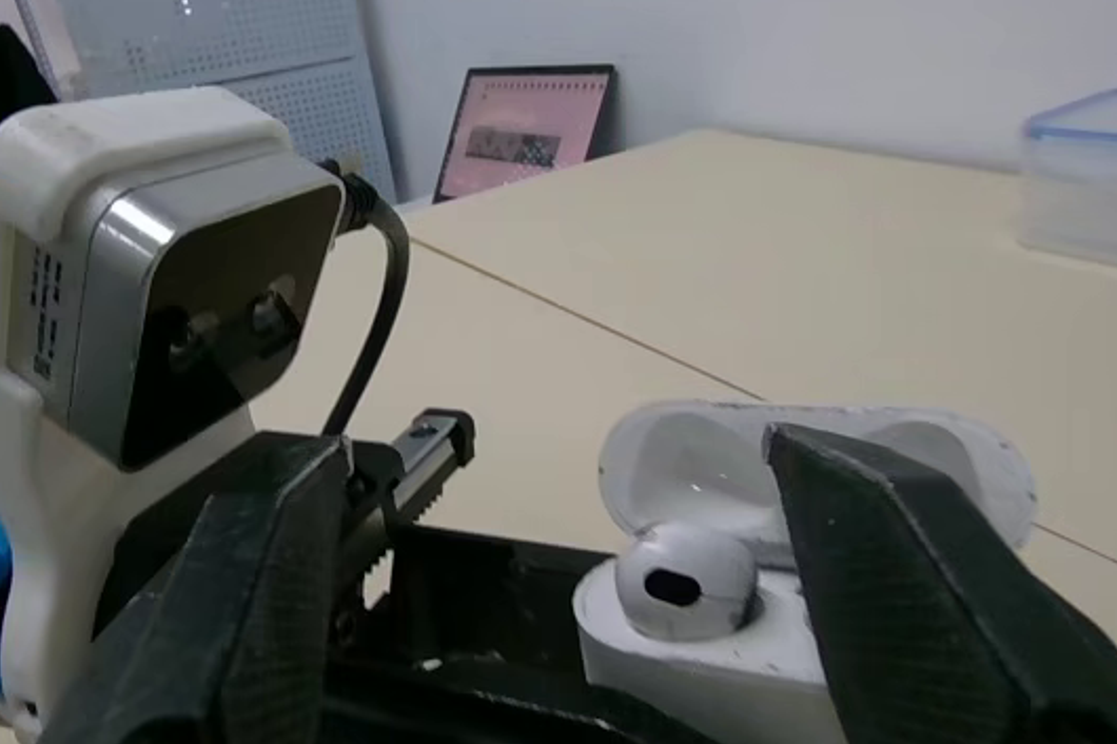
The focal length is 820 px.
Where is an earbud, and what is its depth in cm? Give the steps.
Location: (686, 578)
Edge pixels: (616, 581), (755, 581)
Apparent size = 755 − 616 = 139 px
Actual size ≈ 1.6 cm
Depth = focal length × actual size ÷ apparent size = 820 × 1.6 ÷ 139 = 9.4 cm
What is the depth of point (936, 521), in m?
0.071
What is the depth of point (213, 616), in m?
0.064
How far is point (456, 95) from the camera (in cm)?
114.3
